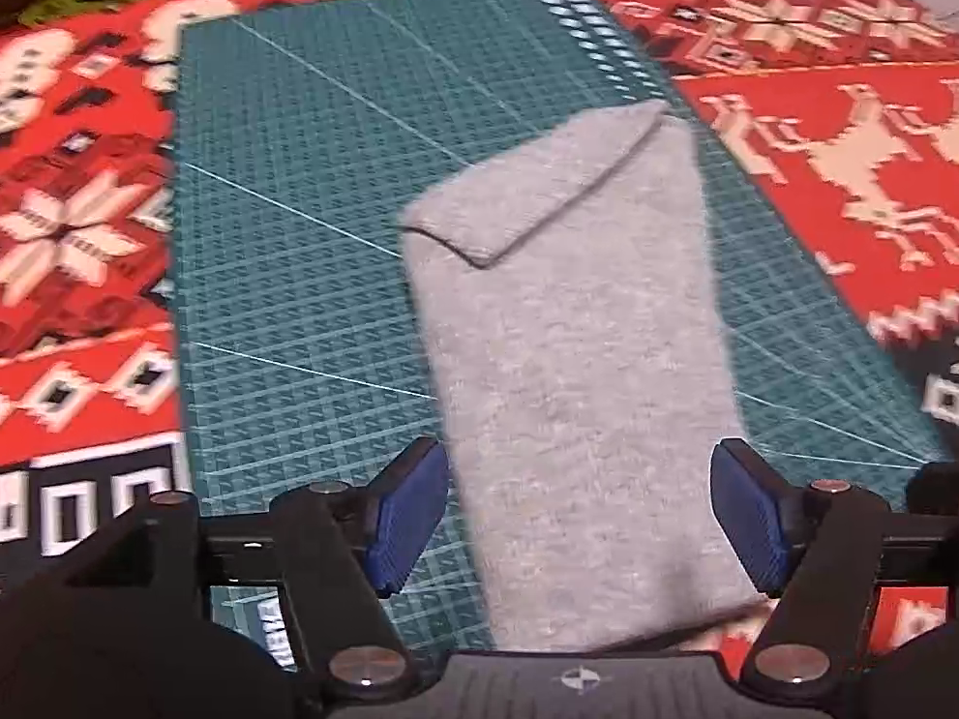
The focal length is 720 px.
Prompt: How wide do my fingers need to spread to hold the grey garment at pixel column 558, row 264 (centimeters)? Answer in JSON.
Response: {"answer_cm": 10.9}

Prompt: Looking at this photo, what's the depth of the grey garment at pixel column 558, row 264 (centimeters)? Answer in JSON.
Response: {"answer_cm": 27.5}

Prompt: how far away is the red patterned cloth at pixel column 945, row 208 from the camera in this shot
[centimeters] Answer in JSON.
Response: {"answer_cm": 40.0}

